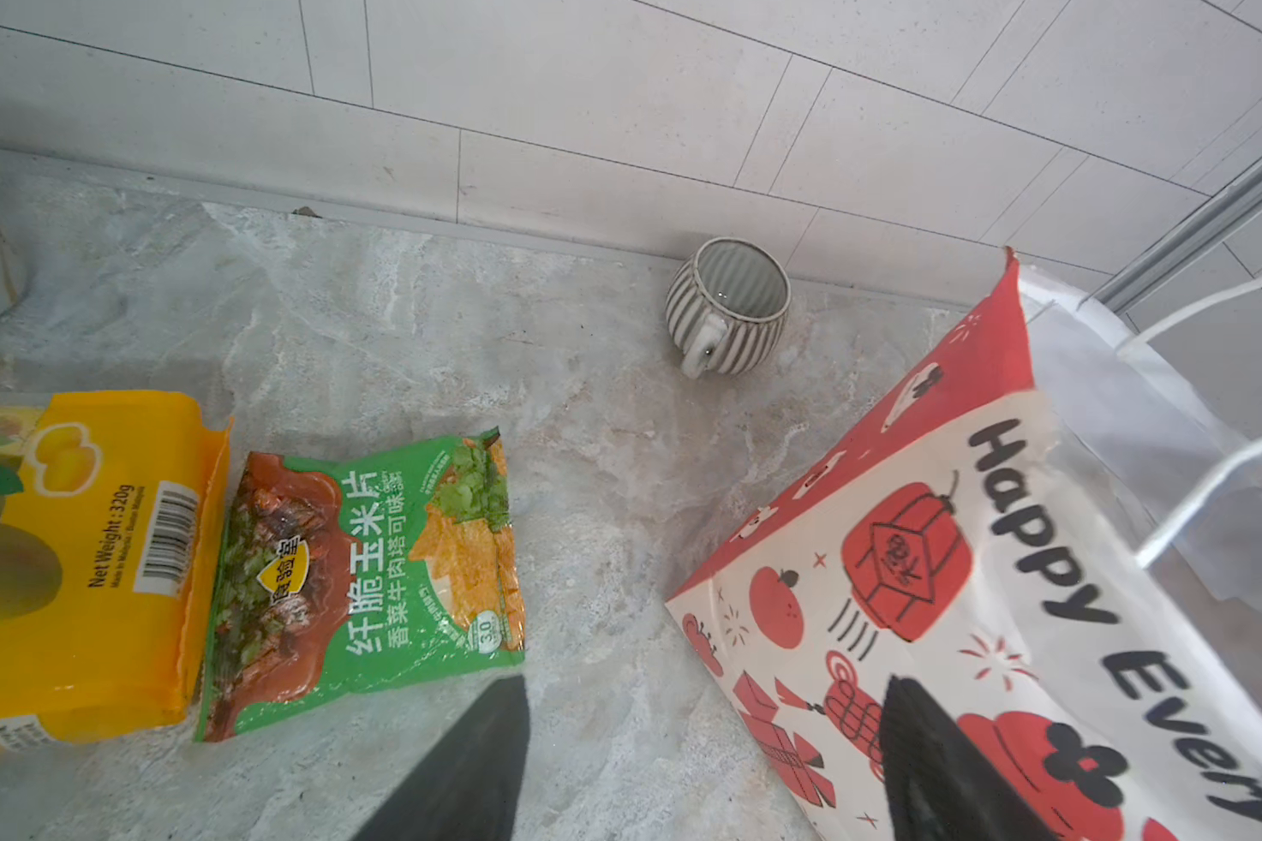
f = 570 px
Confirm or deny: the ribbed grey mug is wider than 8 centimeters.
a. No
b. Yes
b

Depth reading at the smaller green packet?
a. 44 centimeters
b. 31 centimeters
b

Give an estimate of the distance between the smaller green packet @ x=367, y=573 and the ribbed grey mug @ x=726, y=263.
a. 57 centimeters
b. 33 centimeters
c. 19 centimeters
b

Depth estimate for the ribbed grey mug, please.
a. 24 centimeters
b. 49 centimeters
b

